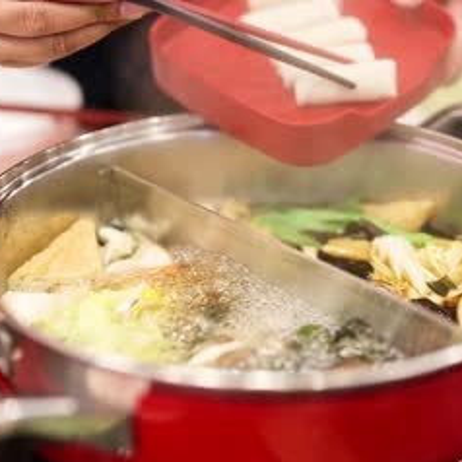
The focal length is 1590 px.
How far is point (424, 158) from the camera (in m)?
0.81
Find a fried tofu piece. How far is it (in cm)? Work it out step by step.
Pixel: (63, 261)
Edges: (14, 290), (96, 239)
Size in pixels = √((96 - 14)² + (290 - 239)²) = 97 px
Physical size ≈ 4.7 cm
Depth = focal length · physical size / size in pixels = 1590 · 4.7 / 97 = 77.0 cm
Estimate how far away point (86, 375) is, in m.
0.62
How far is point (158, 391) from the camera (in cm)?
62.1
